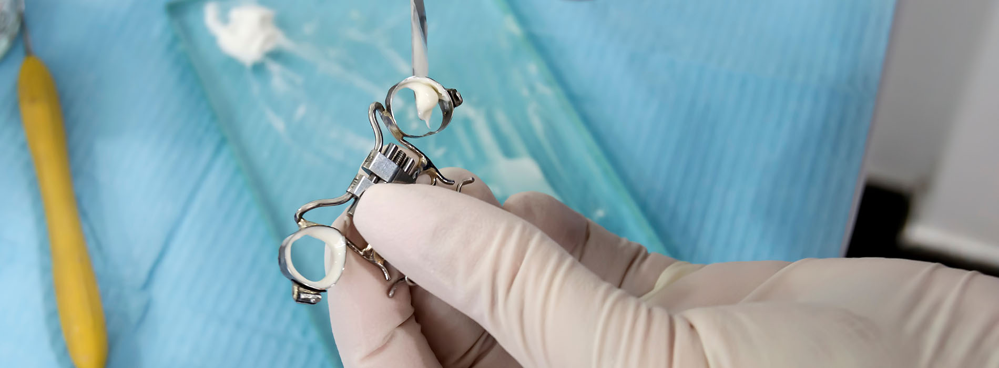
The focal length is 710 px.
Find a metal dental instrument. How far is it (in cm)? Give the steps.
Position in the image: (364, 180)
Edges: (294, 298), (441, 86)
Size in pixels = sqrt((441 - 294)**2 + (298 - 86)**2) = 258 px
True size ~ 4.5 cm
Distance from the camera = focal length * true size / size in pixels = 710 * 4.5 / 258 = 12.4 cm
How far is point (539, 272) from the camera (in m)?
0.112
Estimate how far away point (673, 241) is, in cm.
17.5
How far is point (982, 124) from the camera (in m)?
0.185
